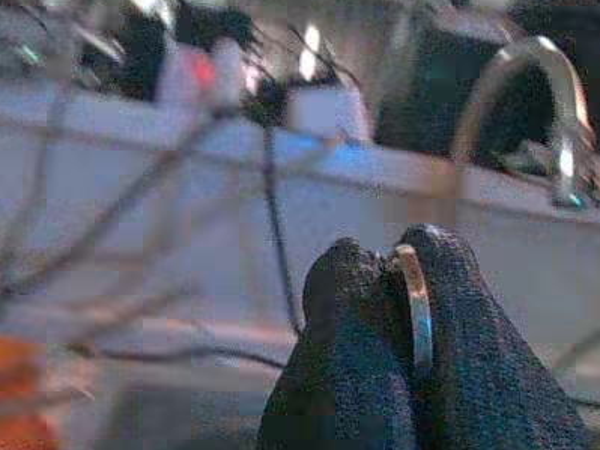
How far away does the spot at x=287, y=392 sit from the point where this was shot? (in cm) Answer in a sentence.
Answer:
The spot at x=287, y=392 lies at roughly 6.7 centimeters from the camera.
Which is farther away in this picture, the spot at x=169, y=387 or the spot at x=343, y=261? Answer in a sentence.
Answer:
Of the spot at x=169, y=387 and the spot at x=343, y=261, the camera is farther from the spot at x=169, y=387.
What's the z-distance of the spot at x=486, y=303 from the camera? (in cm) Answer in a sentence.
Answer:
The spot at x=486, y=303 is at a depth of 7.3 centimeters.
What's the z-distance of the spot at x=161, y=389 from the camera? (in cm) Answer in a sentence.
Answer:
The spot at x=161, y=389 lies at roughly 51.4 centimeters from the camera.
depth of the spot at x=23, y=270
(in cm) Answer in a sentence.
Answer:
The distance between the lens and the spot at x=23, y=270 is 52.9 centimeters.
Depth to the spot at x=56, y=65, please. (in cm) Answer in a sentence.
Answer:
The distance from the camera to the spot at x=56, y=65 is 51.2 centimeters.
